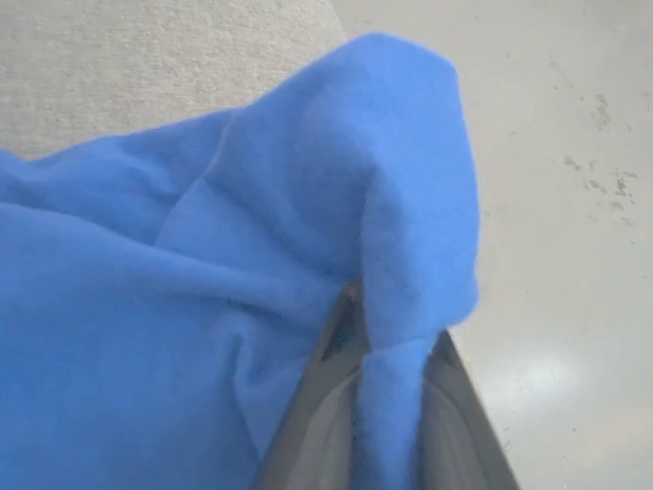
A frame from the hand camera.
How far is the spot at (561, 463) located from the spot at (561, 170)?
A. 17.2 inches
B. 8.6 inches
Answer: A
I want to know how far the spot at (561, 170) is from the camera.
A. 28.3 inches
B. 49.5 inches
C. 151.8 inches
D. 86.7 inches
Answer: A
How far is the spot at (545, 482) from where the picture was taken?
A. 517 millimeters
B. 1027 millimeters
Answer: A
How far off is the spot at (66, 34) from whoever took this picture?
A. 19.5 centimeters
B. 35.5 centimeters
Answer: A
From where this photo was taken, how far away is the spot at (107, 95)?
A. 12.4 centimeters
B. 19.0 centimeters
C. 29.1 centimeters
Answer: B
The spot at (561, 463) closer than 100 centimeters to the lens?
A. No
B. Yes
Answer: B
